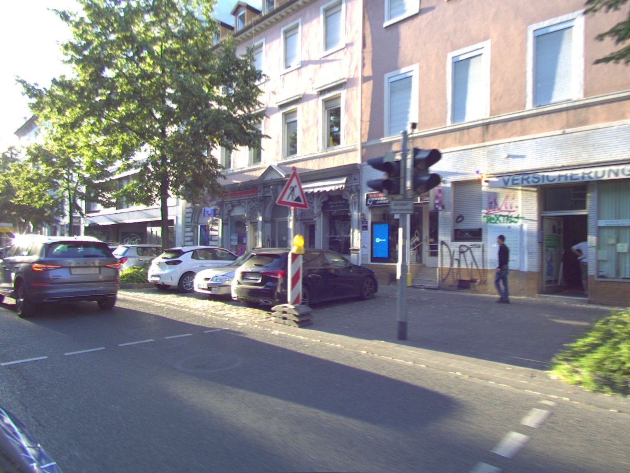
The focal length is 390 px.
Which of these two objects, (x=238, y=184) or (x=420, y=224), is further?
(x=238, y=184)

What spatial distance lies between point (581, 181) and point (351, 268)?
653 centimetres

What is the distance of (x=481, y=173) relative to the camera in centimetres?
1125

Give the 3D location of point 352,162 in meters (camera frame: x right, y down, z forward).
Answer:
(1.49, -2.82, 15.29)

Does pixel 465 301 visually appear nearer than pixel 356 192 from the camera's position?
Yes

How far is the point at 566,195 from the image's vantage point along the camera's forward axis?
14040 mm

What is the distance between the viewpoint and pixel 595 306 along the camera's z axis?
371 inches

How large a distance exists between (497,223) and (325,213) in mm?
7457

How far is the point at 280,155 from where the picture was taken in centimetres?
1833

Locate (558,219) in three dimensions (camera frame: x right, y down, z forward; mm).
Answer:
(7089, -473, 11207)

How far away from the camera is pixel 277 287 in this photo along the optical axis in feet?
27.3

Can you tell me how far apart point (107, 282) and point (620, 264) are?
38.9 ft

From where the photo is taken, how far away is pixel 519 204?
11.0m

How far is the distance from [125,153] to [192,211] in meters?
10.0

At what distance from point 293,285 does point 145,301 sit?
5.41 m

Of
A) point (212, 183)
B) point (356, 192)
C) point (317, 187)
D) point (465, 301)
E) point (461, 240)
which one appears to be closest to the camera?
point (465, 301)

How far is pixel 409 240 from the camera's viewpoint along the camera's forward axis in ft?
44.4

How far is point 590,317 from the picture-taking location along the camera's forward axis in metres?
7.95

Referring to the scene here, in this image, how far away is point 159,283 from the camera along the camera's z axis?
12.3m

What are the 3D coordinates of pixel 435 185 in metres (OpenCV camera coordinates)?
(1.90, -0.77, 6.12)

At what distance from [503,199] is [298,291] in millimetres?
7238

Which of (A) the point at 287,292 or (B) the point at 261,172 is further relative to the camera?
(B) the point at 261,172

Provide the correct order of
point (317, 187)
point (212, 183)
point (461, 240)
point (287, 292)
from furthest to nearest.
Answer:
point (317, 187) → point (212, 183) → point (461, 240) → point (287, 292)
